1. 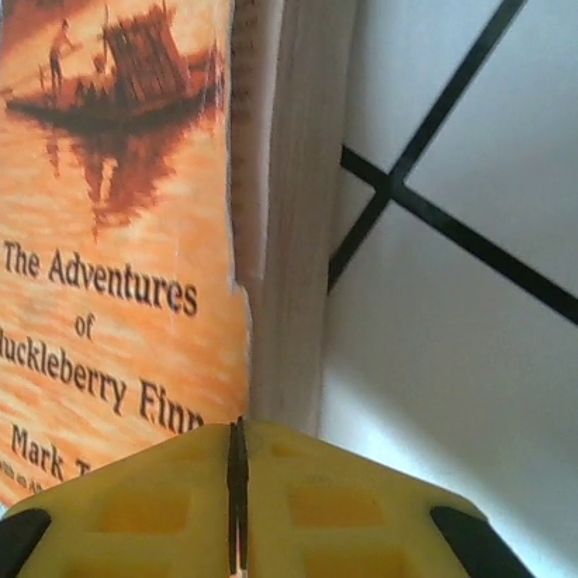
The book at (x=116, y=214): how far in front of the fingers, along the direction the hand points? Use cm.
About 4.3 cm.

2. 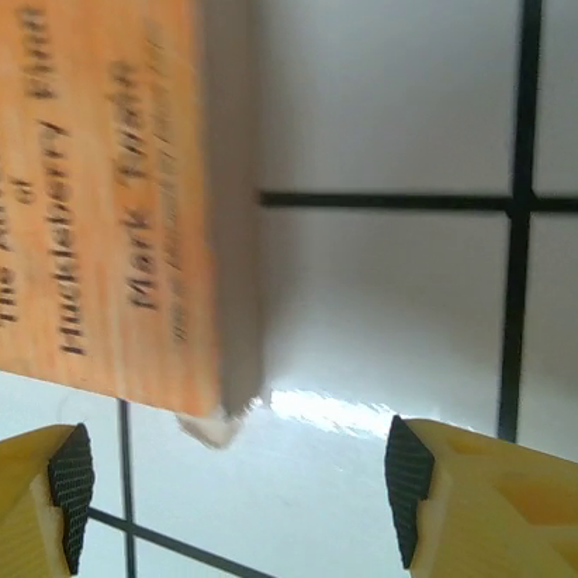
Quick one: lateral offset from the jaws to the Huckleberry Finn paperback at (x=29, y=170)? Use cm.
Maybe 5.0 cm to the left.

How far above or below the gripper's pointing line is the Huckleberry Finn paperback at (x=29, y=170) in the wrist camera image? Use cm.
It's 2.9 cm up.

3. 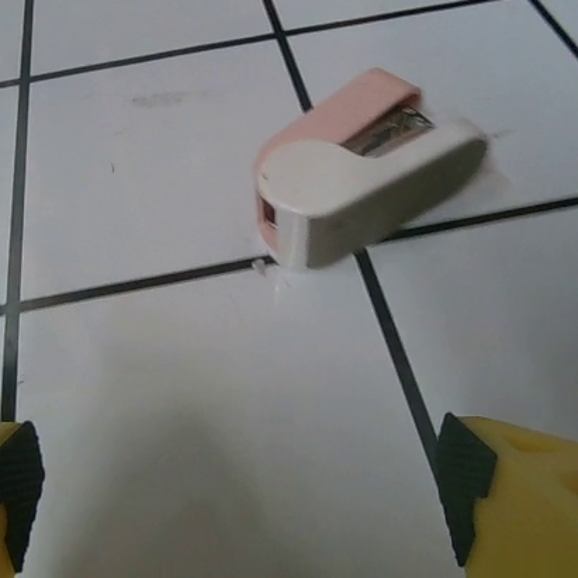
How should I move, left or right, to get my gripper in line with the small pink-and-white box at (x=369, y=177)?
Going by the photo, right.

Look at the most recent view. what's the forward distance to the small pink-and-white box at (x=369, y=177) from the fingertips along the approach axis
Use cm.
6.5 cm along the approach axis.

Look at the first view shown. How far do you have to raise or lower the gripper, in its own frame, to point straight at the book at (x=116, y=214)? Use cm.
About 2.5 cm up.

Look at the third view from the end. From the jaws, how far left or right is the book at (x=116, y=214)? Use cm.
My estimate is 2.6 cm to the left.

